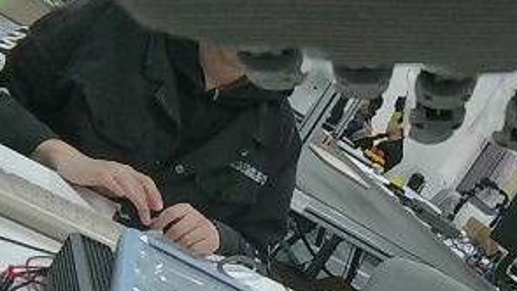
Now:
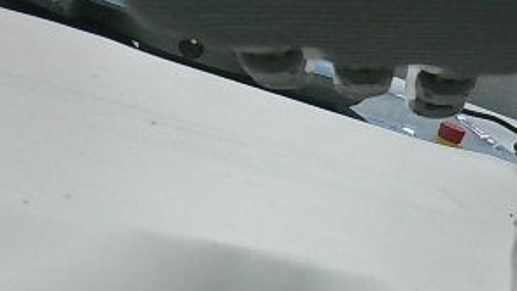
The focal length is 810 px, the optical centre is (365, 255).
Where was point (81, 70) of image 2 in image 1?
out of view
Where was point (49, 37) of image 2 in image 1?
out of view
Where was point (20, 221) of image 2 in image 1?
out of view
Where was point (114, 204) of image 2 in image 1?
out of view
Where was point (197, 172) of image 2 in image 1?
out of view
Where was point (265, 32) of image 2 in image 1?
on the gripper
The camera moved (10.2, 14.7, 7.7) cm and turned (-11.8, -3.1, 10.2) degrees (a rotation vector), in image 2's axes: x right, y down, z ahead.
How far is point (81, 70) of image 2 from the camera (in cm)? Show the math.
In image 1: out of view, so can't triangulate
Depth by eye ≈ 42.4 cm
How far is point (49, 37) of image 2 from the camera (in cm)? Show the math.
In image 1: out of view, so can't triangulate
Depth by eye ≈ 45.3 cm
